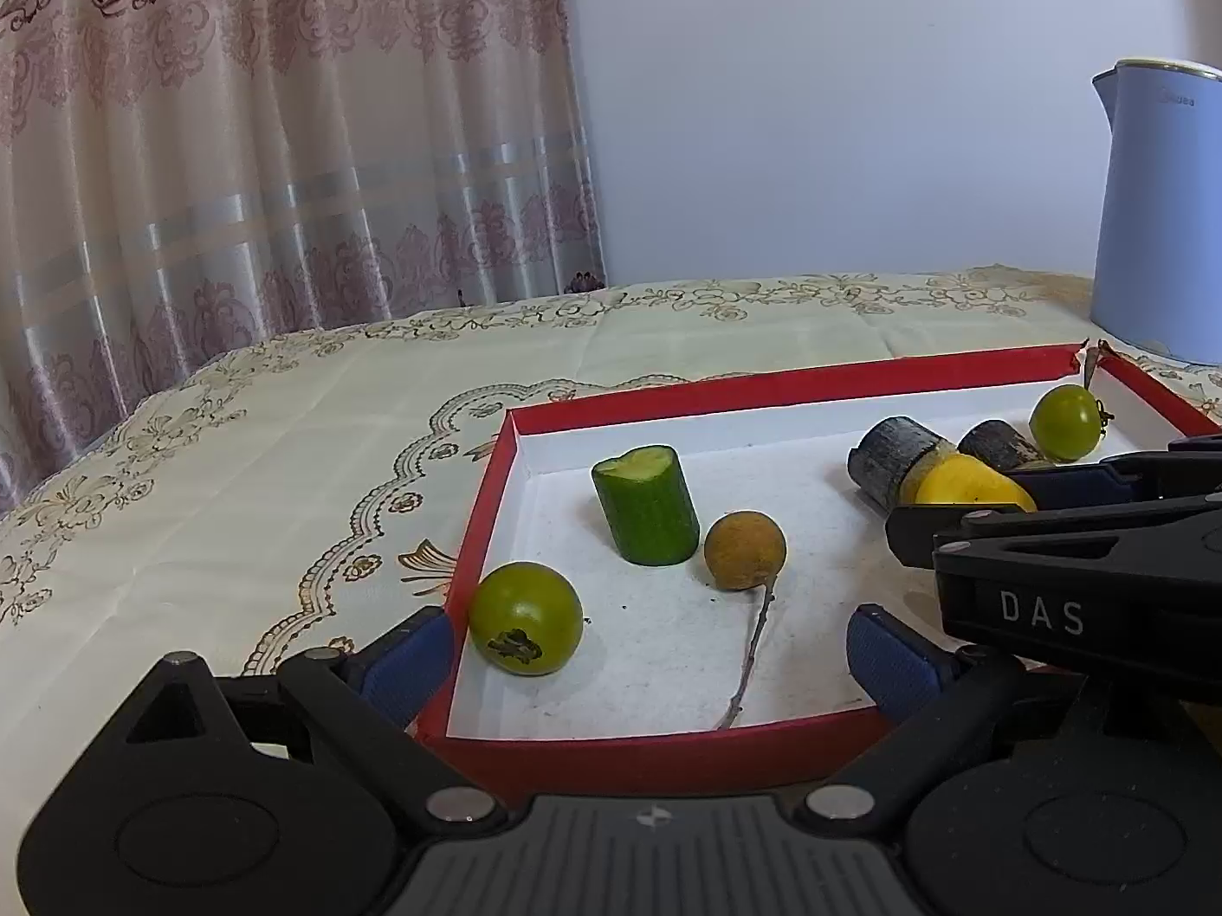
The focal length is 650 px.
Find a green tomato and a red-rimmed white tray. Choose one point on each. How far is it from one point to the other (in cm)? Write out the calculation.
Green tomato: pixel (525, 610), depth ≈ 17.9 cm
Red-rimmed white tray: pixel (625, 720), depth ≈ 17.5 cm
Difference in the image plane ≈ 4.3 cm
Depth difference = 17.9 - 17.5 = 0.4 cm
Distance = sqrt(difference in the image plane^2 + depth difference^2) = sqrt(4.3^2 + 0.4^2) = 4.3 cm
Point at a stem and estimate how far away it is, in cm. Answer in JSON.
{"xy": [736, 705], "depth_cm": 17.6}
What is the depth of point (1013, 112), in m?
0.86
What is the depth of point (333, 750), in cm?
7.1
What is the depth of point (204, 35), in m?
0.55
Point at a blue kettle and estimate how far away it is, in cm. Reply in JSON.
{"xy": [1184, 279], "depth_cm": 34.6}
